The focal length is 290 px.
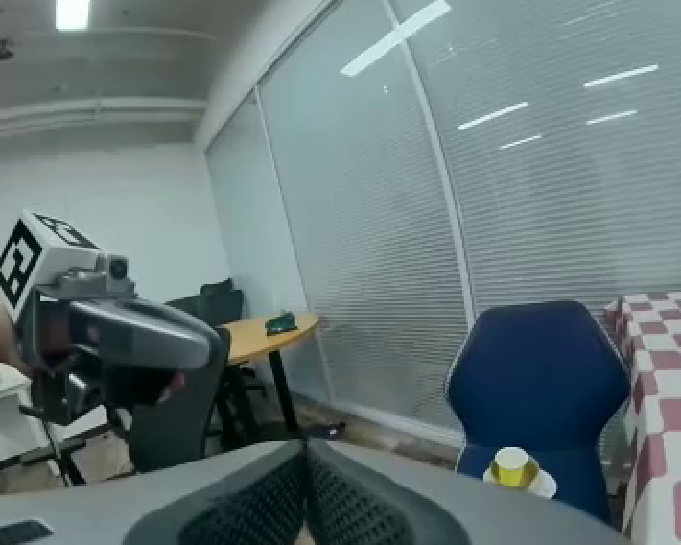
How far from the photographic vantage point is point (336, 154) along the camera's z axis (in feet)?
5.098

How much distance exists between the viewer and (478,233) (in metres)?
1.136

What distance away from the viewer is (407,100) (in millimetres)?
1217

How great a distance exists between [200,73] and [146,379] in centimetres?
330.6

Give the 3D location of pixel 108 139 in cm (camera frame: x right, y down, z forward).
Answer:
(-213.5, -131.9, 213.9)

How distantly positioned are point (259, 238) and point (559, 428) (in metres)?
2.145

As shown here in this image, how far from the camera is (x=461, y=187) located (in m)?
1.149

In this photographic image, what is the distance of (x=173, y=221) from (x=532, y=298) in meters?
2.797

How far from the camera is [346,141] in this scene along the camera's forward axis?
1497mm

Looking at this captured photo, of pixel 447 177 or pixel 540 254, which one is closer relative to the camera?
pixel 540 254

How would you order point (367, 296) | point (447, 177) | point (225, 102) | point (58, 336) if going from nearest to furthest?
point (58, 336), point (447, 177), point (367, 296), point (225, 102)

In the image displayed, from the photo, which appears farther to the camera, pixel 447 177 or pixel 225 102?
pixel 225 102

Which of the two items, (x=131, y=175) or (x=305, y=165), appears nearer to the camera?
(x=305, y=165)

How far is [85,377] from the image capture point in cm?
15.5

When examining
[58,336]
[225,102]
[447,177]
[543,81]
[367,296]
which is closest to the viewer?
[58,336]

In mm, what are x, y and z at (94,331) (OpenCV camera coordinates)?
(-156, 35, 145)

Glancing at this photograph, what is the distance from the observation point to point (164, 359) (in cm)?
15.6

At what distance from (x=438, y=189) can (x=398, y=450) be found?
1315mm

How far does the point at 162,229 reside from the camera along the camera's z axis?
2.416m

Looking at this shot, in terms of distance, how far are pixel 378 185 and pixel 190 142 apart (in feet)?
7.554

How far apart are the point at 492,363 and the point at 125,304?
2.681 ft

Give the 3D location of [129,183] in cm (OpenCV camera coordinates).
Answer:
(-192.5, -87.3, 225.4)

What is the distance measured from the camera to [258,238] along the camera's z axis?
89.02 inches
